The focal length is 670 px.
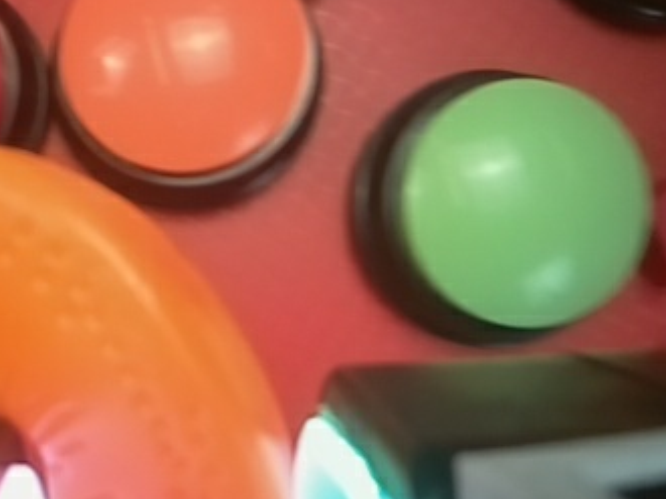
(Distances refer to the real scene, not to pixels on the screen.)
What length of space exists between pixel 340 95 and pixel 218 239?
61 mm

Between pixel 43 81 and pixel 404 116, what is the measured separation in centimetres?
11.1

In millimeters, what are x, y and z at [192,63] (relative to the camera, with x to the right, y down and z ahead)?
(-37, -51, 178)

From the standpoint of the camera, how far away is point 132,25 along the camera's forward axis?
17.5cm

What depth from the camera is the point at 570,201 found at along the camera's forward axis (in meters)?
0.200

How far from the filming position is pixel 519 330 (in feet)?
0.682

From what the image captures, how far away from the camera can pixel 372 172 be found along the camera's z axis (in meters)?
0.208

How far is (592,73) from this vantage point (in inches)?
9.47

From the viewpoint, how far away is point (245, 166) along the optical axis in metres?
0.189

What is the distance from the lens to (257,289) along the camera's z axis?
213mm

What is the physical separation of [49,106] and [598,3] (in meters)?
0.185

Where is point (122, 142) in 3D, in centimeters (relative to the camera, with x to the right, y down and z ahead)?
(-5.6, -2.9, 17.4)

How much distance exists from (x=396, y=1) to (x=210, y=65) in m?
0.078

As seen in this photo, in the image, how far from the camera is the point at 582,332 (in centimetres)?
23.4

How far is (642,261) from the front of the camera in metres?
0.237

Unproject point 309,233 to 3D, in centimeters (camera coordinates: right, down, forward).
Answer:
(-0.7, -0.5, 21.8)

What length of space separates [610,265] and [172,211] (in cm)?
12.8
